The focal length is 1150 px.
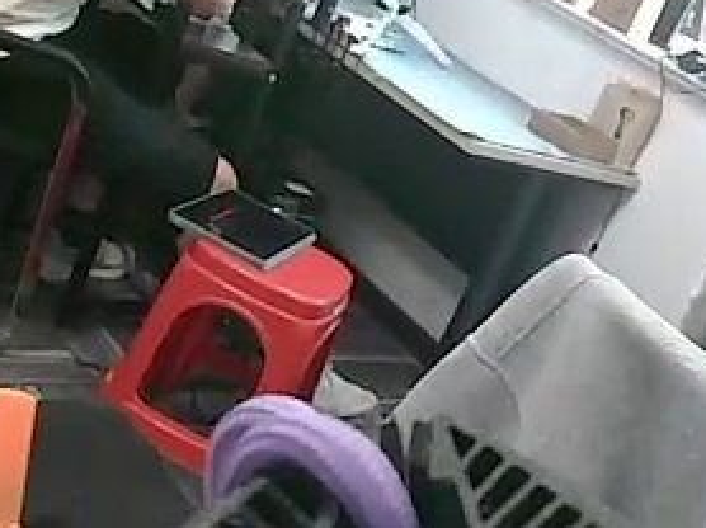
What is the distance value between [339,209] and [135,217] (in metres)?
0.70

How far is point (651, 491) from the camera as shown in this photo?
2.210 feet

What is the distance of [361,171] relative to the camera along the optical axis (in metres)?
2.54

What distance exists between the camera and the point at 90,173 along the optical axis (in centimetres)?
185.4

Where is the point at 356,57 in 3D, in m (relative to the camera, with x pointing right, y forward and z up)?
(0.007, 2.152, 0.388)

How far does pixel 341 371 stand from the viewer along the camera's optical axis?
7.373ft

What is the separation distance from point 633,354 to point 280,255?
1132 mm

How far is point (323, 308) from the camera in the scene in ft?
5.61

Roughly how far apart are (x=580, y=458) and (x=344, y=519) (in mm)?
615

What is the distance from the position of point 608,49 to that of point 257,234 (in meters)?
1.04

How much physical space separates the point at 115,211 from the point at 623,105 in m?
1.02

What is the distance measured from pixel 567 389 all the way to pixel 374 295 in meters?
1.79

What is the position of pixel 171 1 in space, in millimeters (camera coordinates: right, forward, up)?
(-288, 1869, 420)

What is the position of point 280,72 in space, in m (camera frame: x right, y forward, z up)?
(-0.131, 2.106, 0.349)

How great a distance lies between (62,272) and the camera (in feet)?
6.77

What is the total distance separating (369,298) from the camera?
2.51m

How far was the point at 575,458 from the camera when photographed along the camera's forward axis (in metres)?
0.70

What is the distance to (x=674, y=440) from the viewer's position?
25.95 inches
